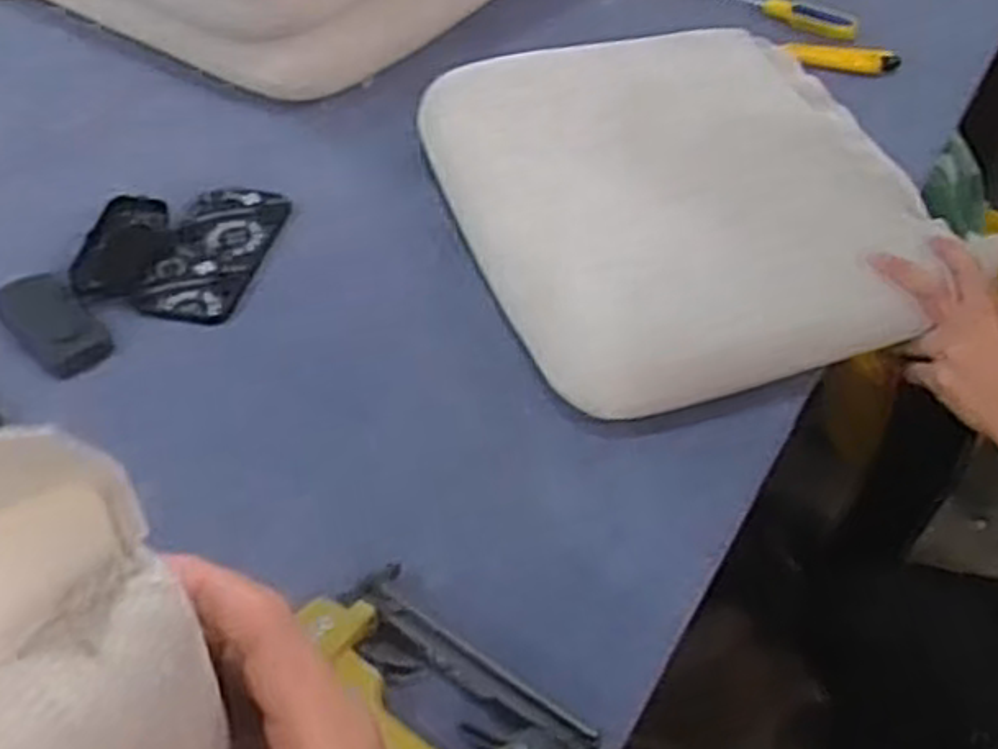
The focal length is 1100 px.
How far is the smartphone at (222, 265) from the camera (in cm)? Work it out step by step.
Opposite edges: (251, 189), (173, 320)
Real span across the line of sight: about 13.1 cm
Apparent span = sqrt((251 - 173)^2 + (320 - 189)^2) = 152 px
Distance from the camera = focal length * real span / apparent span = 1100 * 13.1 / 152 = 94.8 cm
